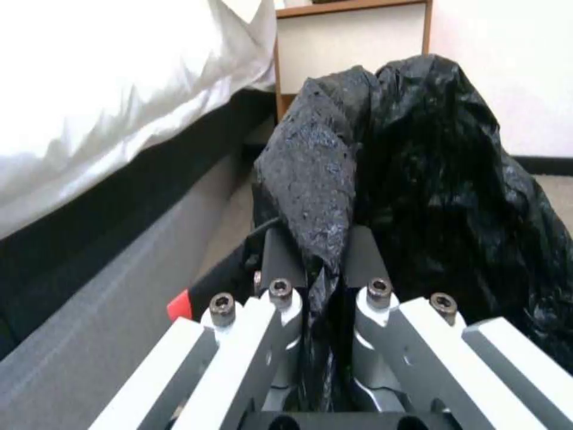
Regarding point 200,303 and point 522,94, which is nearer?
point 200,303

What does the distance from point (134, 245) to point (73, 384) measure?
18.0cm

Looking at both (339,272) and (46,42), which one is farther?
(46,42)

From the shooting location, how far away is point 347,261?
0.10 meters

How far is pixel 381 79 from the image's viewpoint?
0.543ft

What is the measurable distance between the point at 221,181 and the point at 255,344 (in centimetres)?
88.7

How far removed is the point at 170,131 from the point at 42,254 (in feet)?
0.75

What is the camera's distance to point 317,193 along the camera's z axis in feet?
0.36

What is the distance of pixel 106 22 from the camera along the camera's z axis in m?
0.38

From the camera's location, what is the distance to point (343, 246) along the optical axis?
103mm

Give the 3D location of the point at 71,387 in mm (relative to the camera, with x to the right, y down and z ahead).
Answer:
(-297, 174, 400)

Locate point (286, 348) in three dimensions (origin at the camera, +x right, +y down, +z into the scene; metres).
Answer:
(0.000, 0.030, 0.092)

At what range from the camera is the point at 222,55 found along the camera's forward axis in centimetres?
59.6

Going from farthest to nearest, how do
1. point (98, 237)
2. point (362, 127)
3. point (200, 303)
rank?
point (98, 237) > point (362, 127) > point (200, 303)

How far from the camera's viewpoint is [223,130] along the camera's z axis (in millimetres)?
751

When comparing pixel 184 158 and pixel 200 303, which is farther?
pixel 184 158

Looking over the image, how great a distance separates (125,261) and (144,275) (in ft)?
0.15

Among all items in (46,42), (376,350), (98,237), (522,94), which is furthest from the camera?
(522,94)

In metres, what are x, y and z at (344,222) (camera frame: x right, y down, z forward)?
(0.021, 0.001, 0.106)

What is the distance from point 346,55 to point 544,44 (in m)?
0.62

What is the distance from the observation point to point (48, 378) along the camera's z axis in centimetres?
37.2

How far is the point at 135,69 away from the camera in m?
0.41

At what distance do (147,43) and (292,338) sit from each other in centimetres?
45.6
